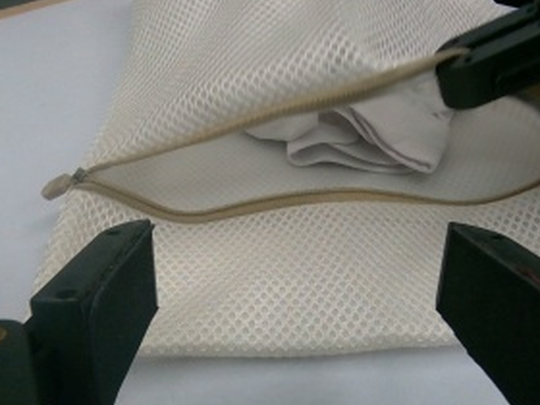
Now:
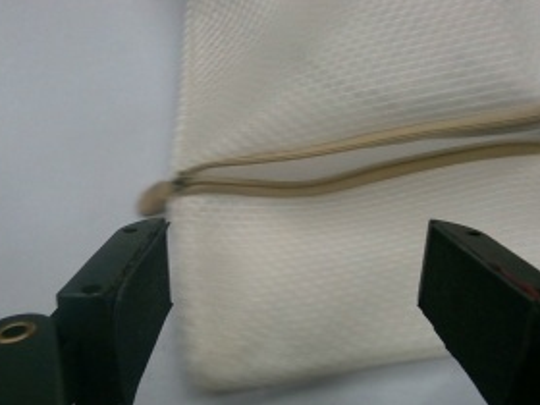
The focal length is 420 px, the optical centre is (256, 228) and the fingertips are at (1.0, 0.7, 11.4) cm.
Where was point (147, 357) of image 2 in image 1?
[129, 363]
